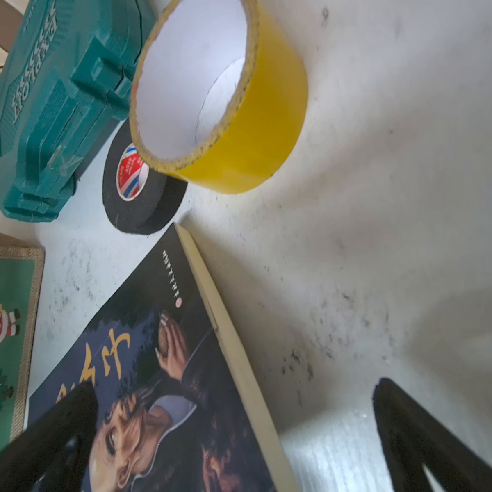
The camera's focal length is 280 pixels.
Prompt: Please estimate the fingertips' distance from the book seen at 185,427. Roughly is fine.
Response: Approx. 5cm

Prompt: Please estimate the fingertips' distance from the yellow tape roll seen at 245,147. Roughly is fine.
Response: Approx. 10cm

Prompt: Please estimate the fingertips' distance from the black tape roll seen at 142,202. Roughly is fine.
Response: Approx. 14cm

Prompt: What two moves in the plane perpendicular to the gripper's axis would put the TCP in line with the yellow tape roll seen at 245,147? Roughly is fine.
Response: Right: 1cm, up: 7cm

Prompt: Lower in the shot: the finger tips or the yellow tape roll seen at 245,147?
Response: The finger tips

